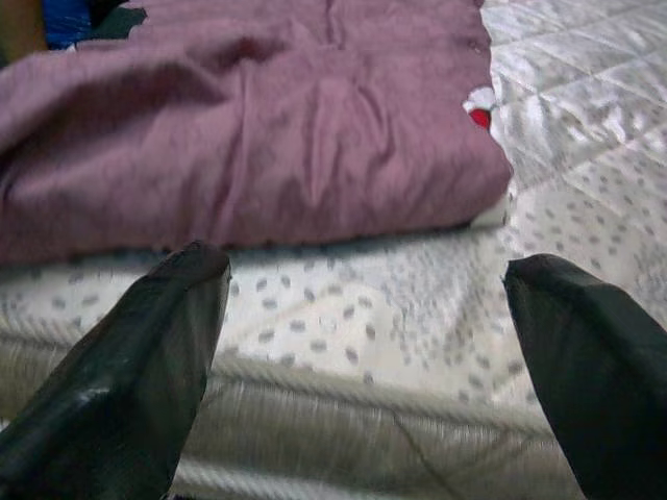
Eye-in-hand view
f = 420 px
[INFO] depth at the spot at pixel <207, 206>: 21.9 cm
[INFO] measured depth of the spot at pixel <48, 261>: 23.3 cm
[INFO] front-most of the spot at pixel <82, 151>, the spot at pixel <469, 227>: the spot at pixel <82, 151>
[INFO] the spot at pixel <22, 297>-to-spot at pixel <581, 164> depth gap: 13.2 cm
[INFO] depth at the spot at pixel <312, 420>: 20.6 cm
